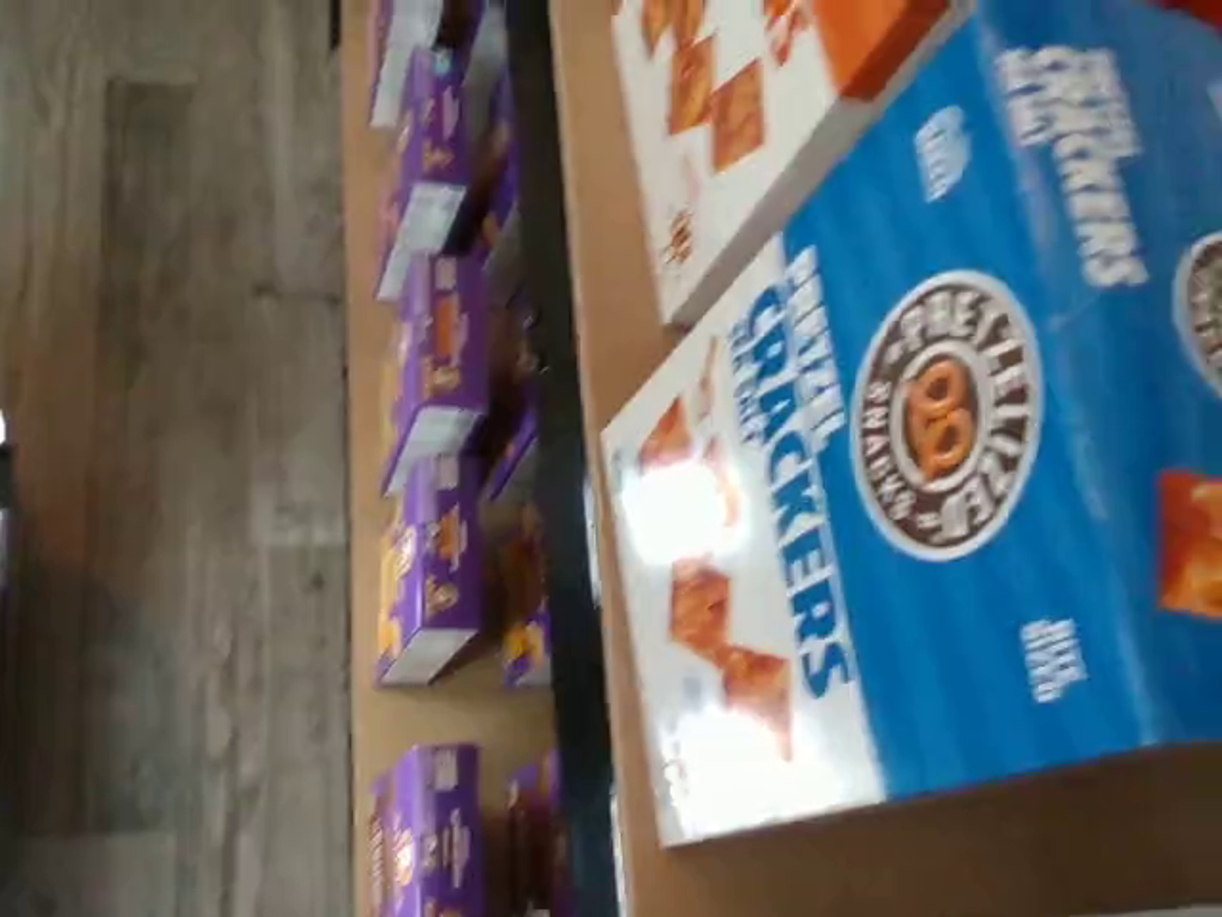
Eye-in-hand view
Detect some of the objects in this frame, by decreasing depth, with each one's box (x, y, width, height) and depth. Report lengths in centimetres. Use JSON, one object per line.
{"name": "purple snack box", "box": [376, 50, 94, 252], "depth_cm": 96.7}
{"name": "purple snack box", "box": [502, 504, 50, 184], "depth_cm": 96.3}
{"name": "purple snack box", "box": [506, 764, 40, 153], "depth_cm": 92.7}
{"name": "purple snack box", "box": [382, 256, 107, 237], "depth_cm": 89.7}
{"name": "purple snack box", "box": [376, 457, 107, 229], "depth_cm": 83.2}
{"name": "purple snack box", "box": [372, 745, 113, 172], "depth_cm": 77.4}
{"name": "orange and white cracker box", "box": [613, 0, 340, 325], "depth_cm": 37.4}
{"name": "orange and white cracker box", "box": [603, 243, 281, 601], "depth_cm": 31.2}
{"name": "blue pretzel crackers box", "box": [603, 0, 619, 844], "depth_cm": 23.6}

